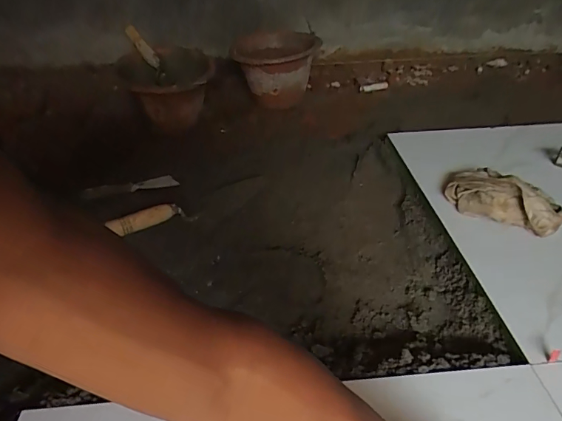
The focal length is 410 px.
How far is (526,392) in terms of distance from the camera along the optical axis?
471 millimetres

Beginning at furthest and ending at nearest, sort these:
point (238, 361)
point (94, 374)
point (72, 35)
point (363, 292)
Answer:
point (72, 35) → point (363, 292) → point (238, 361) → point (94, 374)

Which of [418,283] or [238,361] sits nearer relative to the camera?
[238,361]

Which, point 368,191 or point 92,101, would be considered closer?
point 368,191

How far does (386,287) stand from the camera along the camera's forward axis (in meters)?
0.66

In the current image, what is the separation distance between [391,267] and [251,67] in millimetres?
633

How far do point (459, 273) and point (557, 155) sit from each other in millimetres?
375

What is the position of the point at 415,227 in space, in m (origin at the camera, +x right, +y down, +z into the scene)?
(0.244, 0.030, 0.751)

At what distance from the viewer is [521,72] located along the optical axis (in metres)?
1.31

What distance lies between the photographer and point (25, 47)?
44.40 inches

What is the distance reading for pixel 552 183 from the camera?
81.1 centimetres

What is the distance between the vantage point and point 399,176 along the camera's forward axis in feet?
2.81

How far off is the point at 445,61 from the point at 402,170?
0.65m

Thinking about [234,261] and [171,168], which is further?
[171,168]

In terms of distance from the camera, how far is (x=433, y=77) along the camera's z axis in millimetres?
1306

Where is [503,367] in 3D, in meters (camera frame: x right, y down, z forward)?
(0.267, 0.189, 0.498)

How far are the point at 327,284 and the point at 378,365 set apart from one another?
17.3 centimetres

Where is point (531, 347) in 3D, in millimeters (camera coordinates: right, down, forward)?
(313, 171, 517)

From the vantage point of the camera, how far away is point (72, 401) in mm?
472

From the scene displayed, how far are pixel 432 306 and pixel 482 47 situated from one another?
107.5cm

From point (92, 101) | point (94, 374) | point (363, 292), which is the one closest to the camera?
point (94, 374)

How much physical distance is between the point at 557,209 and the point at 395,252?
0.27 meters

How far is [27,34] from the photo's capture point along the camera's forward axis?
1.13 m
